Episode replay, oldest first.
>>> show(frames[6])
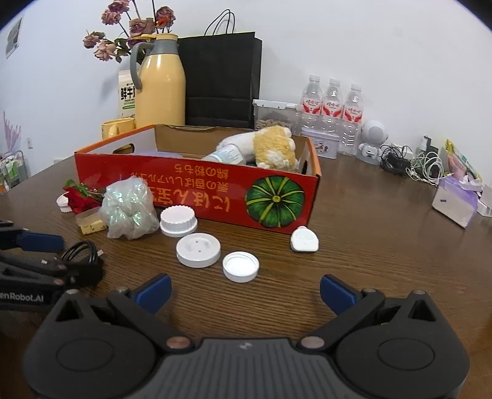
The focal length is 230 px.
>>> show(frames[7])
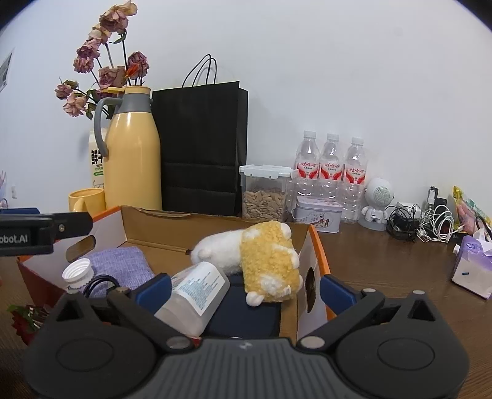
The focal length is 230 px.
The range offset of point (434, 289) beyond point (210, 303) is 8 cm.
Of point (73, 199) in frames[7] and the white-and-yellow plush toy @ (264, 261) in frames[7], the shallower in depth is the white-and-yellow plush toy @ (264, 261) in frames[7].
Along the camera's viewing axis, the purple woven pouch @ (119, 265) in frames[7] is 24 cm out.
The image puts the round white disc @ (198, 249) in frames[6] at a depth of 20 cm.
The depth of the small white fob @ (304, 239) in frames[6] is 22 cm.
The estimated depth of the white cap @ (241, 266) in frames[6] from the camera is 18 cm.
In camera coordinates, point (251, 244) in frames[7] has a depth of 23 cm.
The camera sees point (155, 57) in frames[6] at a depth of 42 cm.
